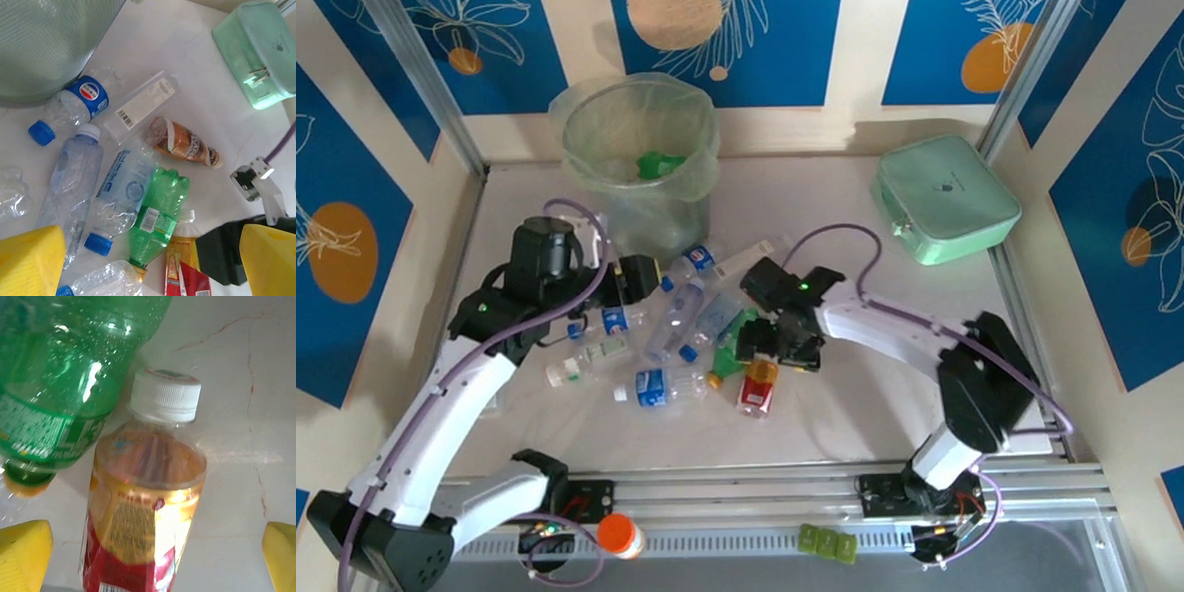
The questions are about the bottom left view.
1. What about the green bottle at 63,378, within 5cm of the jaw tips?
no
2. Gripper pointing at the orange-red bottle at 144,521 with under 2cm of offset from its axis?
yes
3. fingertips to the orange-red bottle at 144,521, forward component along the approach axis only?
1.3cm
